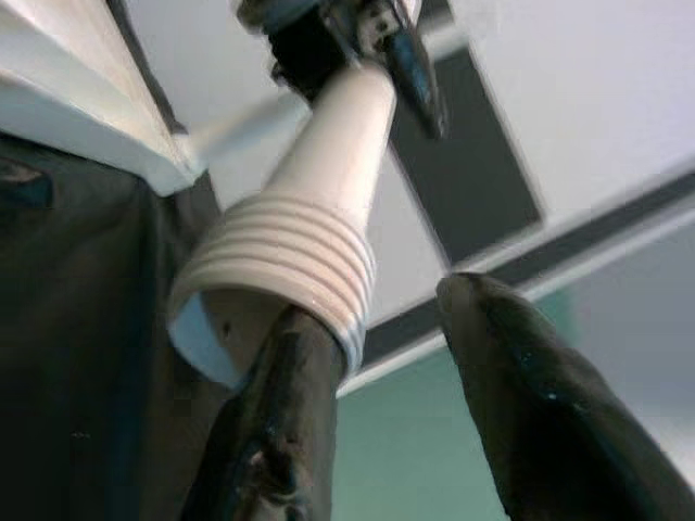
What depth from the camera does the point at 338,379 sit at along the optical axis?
0.080 meters

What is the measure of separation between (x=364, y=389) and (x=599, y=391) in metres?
0.740

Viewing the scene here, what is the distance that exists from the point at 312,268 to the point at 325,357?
0.059 feet

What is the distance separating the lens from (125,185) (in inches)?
13.98

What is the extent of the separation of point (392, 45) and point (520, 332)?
208 millimetres

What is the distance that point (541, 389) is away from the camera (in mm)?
61

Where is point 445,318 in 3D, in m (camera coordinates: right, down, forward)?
(0.020, 0.013, 0.089)

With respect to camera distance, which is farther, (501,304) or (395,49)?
(395,49)

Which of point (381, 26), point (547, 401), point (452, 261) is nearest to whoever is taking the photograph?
point (547, 401)

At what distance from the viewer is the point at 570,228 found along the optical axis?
0.763 m

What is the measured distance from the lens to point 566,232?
2.475 feet

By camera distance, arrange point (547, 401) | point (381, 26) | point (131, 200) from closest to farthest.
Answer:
point (547, 401) → point (381, 26) → point (131, 200)

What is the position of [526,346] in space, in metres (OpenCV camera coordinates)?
(0.027, 0.014, 0.067)

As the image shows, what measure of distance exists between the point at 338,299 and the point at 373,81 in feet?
0.555

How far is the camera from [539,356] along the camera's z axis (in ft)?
0.213

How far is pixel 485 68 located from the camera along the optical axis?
764mm

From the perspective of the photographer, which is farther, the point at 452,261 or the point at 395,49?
the point at 452,261

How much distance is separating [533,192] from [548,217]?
0.166ft

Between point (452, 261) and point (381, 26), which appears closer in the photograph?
point (381, 26)

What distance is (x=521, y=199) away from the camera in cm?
75.8

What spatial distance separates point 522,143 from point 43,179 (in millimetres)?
736

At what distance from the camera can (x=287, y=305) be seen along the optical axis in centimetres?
8.4

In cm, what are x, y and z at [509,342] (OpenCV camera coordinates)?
(2.5, 1.4, 6.9)
